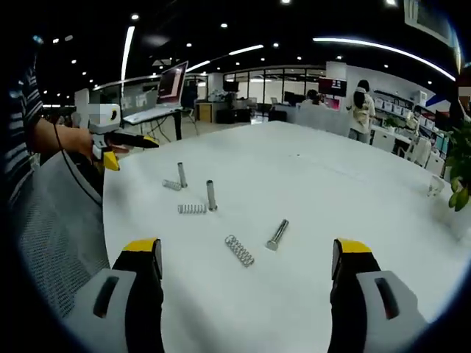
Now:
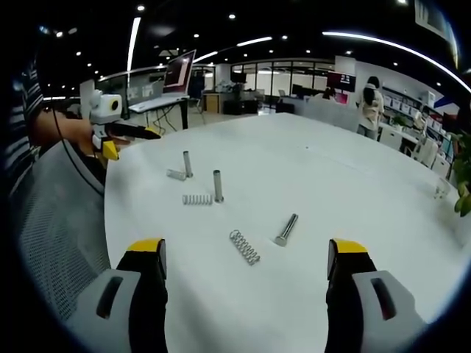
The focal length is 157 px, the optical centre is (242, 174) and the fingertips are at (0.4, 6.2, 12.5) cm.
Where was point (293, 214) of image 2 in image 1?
[283, 220]
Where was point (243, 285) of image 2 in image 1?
[238, 287]
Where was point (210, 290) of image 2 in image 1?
[206, 293]
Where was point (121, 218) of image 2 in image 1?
[120, 227]
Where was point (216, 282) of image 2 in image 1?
[212, 285]
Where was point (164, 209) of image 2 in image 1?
[160, 218]
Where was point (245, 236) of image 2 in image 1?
[240, 240]
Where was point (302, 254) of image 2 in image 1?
[293, 257]
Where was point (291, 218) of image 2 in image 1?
[282, 223]
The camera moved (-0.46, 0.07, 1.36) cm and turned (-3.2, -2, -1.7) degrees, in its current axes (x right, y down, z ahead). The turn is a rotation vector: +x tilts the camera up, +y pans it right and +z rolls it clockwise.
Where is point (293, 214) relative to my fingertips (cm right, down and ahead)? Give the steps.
Match in image 1: (283, 220)
Lens distortion: small
Corrected for the turn = (283, 220) rotated by (3.2, 2, 1.7) degrees = (287, 212)
Parallax in x = 287 - 293 = -6 px, too small to triangulate
Depth ~ 22.9 cm
Right of the camera ~ 7.9 cm
Down from the camera ~ 6.3 cm
From the fingertips = (right, down, depth) - fingertips = (7.9, 6.3, 22.9) - (0.4, 6.2, 12.5) = (7.5, 0.1, 10.4) cm
If I closed now, would that point be between the fingertips? no
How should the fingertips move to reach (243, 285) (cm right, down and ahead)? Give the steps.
Match in image 1: (238, 287)
Lens distortion: too large to triangulate
Depth ~ 14.0 cm
Right of the camera ~ 0.1 cm
Down from the camera ~ 12.2 cm
From the fingertips = (right, down, depth) - fingertips = (0.1, 12.2, 14.0) - (0.4, 6.2, 12.5) = (-0.3, 6.0, 1.5) cm
If I closed now, would that point be between the fingertips? no
